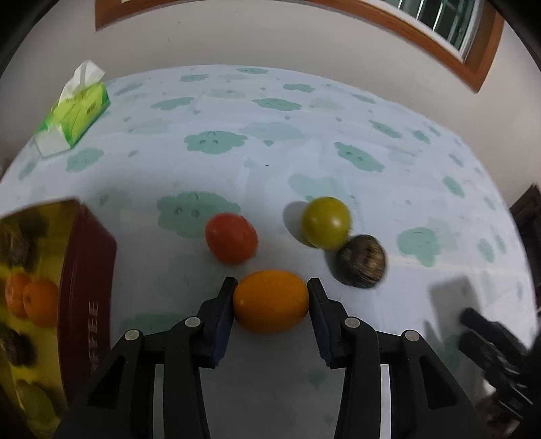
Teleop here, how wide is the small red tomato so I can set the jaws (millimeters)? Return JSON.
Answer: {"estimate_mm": 27}
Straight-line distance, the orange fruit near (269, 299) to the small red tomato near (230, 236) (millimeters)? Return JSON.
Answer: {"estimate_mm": 40}
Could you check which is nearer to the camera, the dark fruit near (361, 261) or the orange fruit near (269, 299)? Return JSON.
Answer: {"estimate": "orange fruit"}
